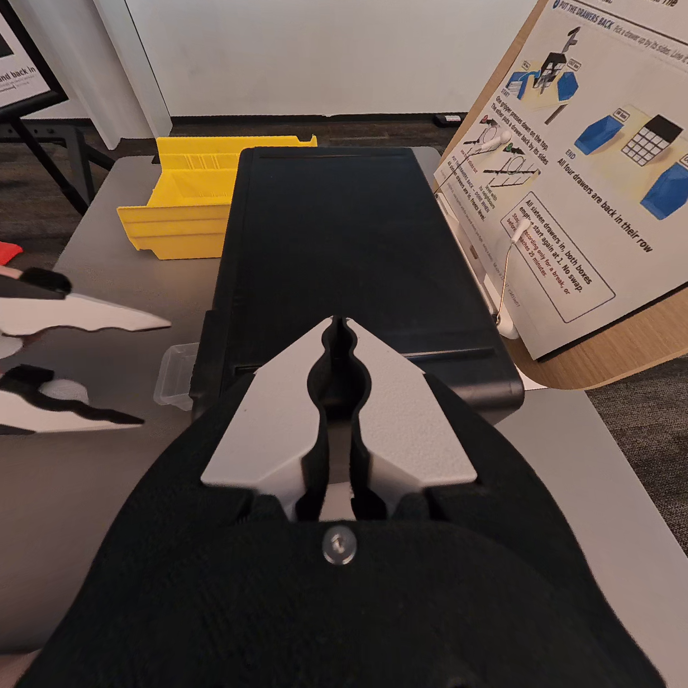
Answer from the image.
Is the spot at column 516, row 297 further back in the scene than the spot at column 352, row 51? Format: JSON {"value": false}
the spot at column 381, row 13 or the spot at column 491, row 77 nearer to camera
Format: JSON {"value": "spot at column 491, row 77"}
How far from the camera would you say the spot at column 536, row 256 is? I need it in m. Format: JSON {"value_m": 0.25}
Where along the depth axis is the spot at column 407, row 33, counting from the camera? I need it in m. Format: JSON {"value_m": 2.13}
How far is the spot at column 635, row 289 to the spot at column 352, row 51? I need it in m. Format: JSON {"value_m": 2.95}
